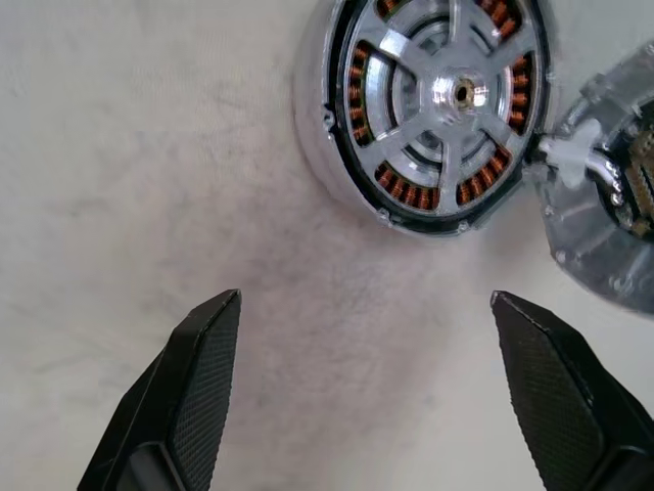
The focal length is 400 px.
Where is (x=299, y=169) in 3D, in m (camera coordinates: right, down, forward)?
(-0.008, -0.025, 0.140)

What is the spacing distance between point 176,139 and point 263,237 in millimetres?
42

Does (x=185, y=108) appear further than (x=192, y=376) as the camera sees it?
Yes

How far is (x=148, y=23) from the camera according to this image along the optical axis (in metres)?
0.111

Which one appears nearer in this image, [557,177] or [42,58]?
[42,58]

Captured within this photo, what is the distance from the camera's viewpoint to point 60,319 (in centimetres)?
11.7

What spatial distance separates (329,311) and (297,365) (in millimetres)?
25

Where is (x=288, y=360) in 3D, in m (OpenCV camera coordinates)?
(-0.014, 0.046, 0.157)

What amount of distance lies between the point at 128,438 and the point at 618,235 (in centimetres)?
13.8

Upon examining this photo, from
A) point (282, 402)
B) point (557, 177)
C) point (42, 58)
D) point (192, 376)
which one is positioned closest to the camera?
point (192, 376)

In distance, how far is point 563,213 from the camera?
0.125 metres

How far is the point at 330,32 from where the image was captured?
0.357 ft

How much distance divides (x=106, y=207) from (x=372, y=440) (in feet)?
0.486

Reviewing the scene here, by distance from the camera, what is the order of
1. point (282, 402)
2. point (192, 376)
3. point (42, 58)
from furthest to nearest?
point (282, 402) > point (42, 58) > point (192, 376)

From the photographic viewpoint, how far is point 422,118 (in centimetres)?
12.7

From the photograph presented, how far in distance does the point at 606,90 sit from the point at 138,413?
14.7 cm

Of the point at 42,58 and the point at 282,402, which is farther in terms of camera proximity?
the point at 282,402

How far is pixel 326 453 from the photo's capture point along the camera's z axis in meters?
0.172

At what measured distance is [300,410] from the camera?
0.164m

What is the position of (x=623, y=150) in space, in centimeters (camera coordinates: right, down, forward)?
(8.9, -2.7, 11.9)

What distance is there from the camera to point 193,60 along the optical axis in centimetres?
11.8

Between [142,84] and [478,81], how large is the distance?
0.104 meters

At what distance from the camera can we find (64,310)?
0.117m
